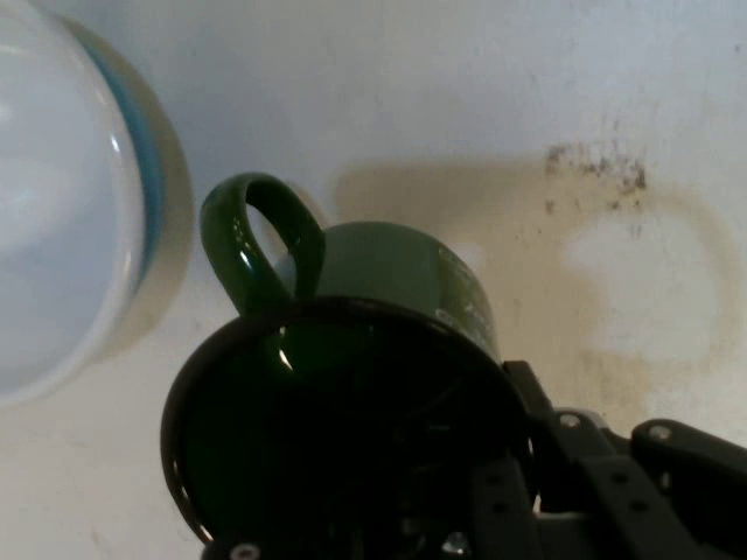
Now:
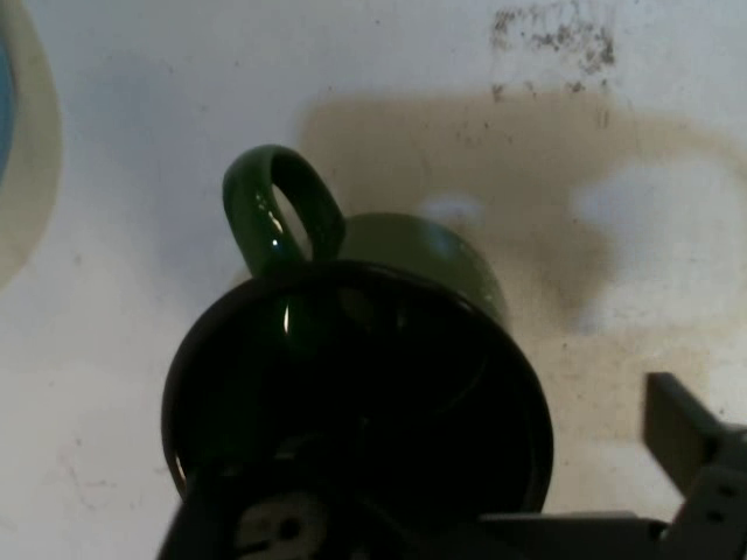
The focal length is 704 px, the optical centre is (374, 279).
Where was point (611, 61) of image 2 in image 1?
[643, 186]
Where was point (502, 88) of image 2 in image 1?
[553, 203]
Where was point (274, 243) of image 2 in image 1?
moved
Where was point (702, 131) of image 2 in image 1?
[717, 244]
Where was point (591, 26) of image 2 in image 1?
[626, 159]
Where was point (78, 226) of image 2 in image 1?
[201, 298]
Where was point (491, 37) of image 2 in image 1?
[546, 165]
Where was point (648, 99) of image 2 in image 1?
[673, 217]
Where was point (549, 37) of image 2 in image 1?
[592, 167]
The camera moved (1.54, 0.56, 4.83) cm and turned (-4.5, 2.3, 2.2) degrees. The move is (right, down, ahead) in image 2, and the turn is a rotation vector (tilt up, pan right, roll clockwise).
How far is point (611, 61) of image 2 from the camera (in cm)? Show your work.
In image 1: (643, 186)
Lens distortion: small
Without the rotation = (643, 186) rotated by (4.5, -2.3, -2.2) degrees = (610, 121)
Parallax in y = 121 - 61 = 60 px
Pixels from centre = 121 - 279 = -158 px
Depth = (focal length * move down - pixels from centre * move ahead) / parallax = (704 * 0.56 - (-158) * 4.83) / 60 = (394.24 - (-763.14)) / 60 = 1157.38 / 60 = 19.3 cm
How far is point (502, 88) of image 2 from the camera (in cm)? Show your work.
In image 1: (553, 203)
Lens distortion: small
Without the rotation = (553, 203) rotated by (4.5, -2.3, -2.2) degrees = (521, 141)
Parallax in y = 141 - 88 = 53 px
Pixels from centre = 141 - 279 = -138 px
Depth = (focal length * move down - pixels from centre * move ahead) / parallax = (704 * 0.56 - (-138) * 4.83) / 53 = (394.24 - (-666.54)) / 53 = 1060.78 / 53 = 20.0 cm
